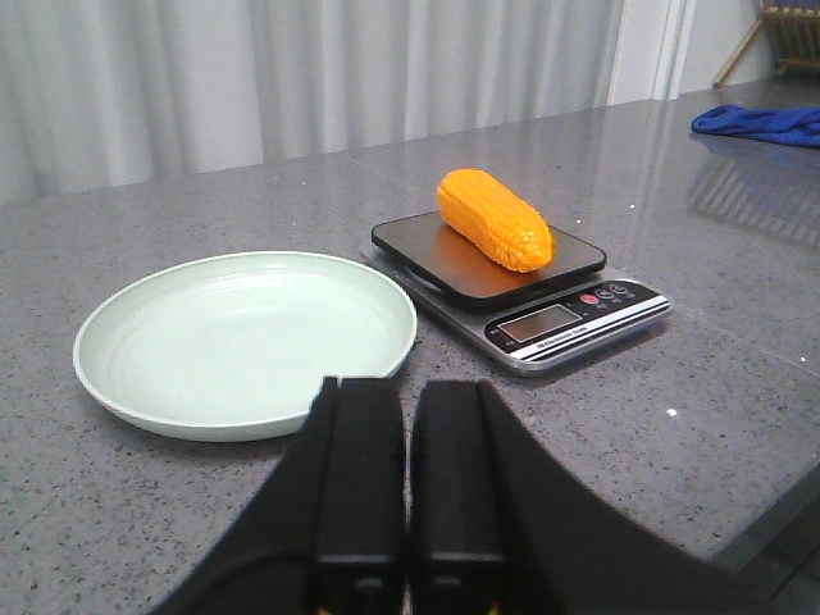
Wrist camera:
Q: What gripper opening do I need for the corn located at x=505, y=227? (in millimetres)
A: 47 mm
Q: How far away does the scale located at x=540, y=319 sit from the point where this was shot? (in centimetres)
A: 40.0 cm
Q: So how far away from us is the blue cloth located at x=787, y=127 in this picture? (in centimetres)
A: 89.3 cm
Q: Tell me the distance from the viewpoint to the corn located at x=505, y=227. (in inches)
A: 16.6 in
